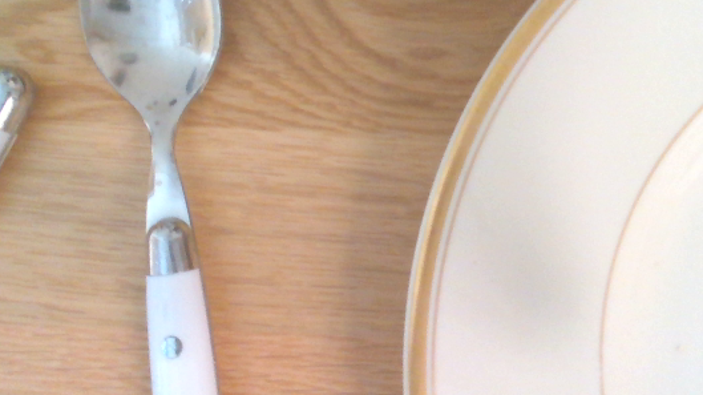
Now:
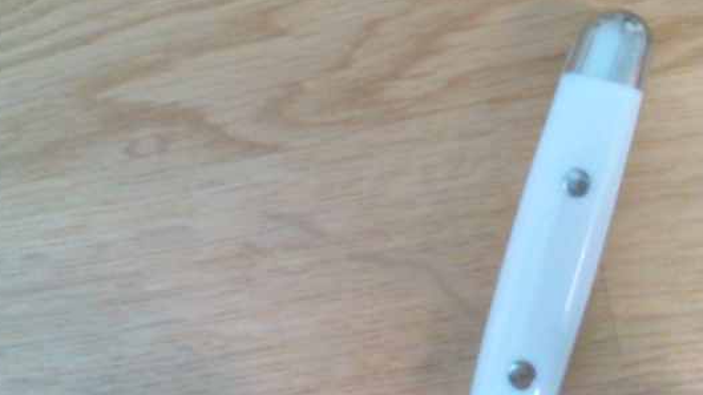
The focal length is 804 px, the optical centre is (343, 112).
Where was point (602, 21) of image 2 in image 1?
out of view
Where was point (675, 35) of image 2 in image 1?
[70, 95]
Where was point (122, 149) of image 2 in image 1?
out of view
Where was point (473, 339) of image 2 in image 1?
out of view
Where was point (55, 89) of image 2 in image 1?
out of view
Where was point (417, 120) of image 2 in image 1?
out of view
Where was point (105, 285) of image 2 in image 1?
out of view
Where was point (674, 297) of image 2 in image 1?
[14, 287]
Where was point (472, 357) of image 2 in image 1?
out of view
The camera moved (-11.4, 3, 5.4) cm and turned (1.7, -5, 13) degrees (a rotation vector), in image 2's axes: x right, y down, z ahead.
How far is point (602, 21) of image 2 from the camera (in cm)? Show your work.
Same point in image 1: out of view, so can't triangulate
Depth by eye ≈ 14.7 cm
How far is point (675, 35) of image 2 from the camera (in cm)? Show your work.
Same point in image 1: (70, 95)
Lens distortion: small
With the camera's turn undone = (70, 95) rotated by (-1.7, 5, -13) degrees = (151, 171)
Disparity in x = 151 − 675 = -524 px
Pixels from centre = 151 − 343 = -192 px
Depth = (focal length × move right − pixels from centre × move ahead) ÷ disparity = (804 × (-11.4) − (-192) × 5.4) ÷ (-524) = (-9165.6 − (-1036.8)) ÷ (-524) = -8128.8 ÷ (-524) = 15.5 cm
